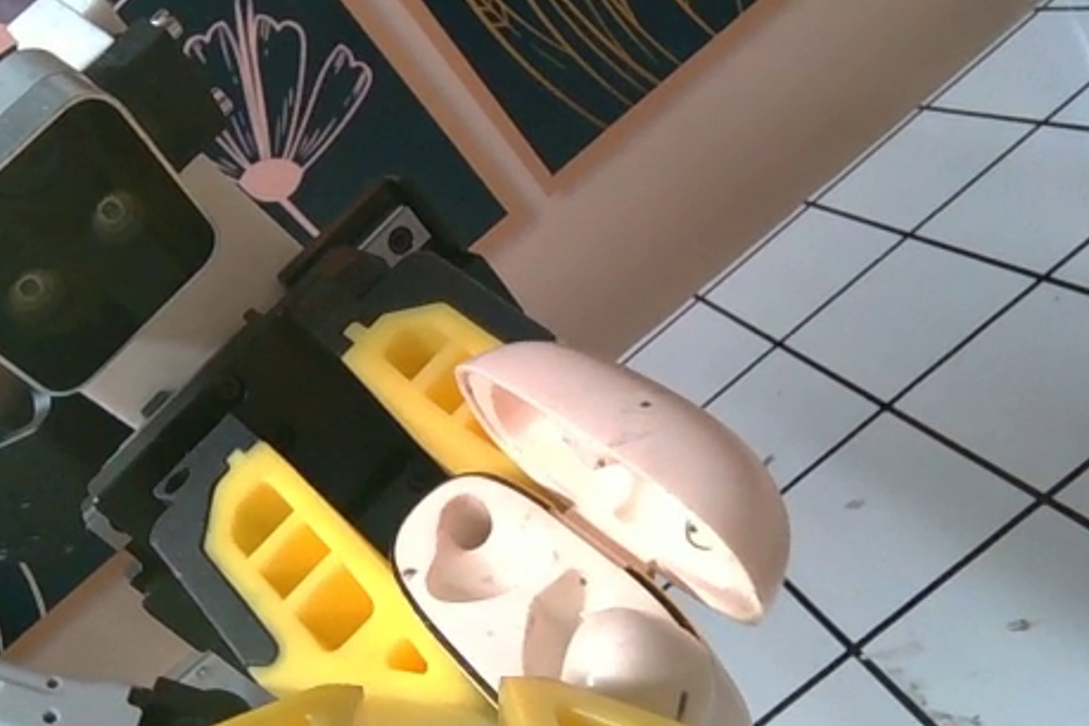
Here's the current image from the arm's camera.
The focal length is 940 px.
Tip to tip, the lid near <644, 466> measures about 4.5cm.
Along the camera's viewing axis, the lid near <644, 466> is 10.8cm out.
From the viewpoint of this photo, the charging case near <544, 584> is 12.2cm away.
